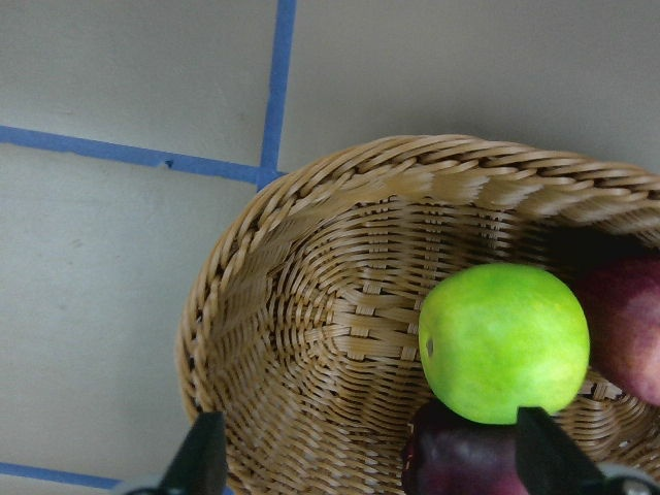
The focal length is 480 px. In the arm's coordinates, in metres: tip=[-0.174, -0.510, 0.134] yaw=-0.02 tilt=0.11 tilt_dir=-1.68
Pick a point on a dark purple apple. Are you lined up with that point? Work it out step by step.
Dark purple apple: pixel (617, 294)
Where the gripper would land: (354, 296)
Gap right in the picture ≈ 0.134 m
Gap up in the picture ≈ 0.011 m
Picture right, in the arm's axes = (cos(yaw), sin(yaw)) = (cos(-0.02), sin(-0.02)) = (1.000, -0.020)
Picture up, in the arm's axes = (-sin(yaw), cos(yaw)) = (0.020, 1.000)
Move = gap right * picture right + gap up * picture up = 0.134 * (1.000, -0.020) + 0.011 * (0.020, 1.000) = (0.134, 0.008) m
Target = tip + move = (-0.174, -0.510) + (0.134, 0.008) = (-0.040, -0.502) m
Length of the move = sqrt(0.134^2 + 0.008^2) = 0.134 m
Lined up (within 0.02 m)? 0.134 >= 0.02, so no
